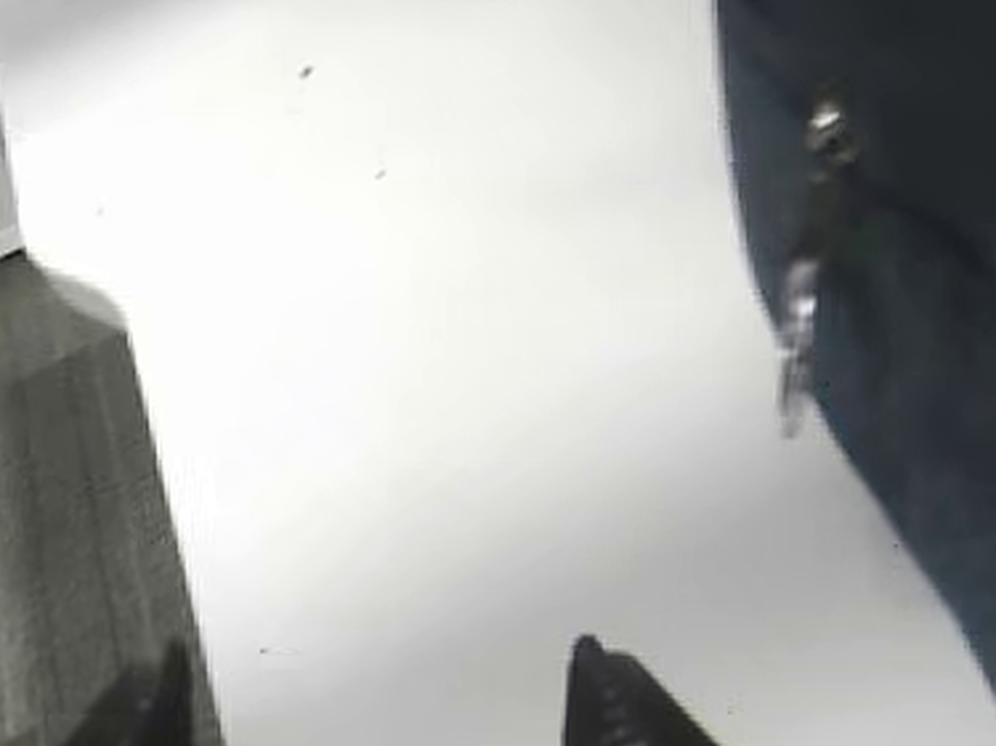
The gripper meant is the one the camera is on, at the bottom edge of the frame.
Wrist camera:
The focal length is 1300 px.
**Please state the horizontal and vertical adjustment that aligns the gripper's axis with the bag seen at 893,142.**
right by 61 mm, then up by 43 mm

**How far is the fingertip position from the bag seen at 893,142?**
92 mm

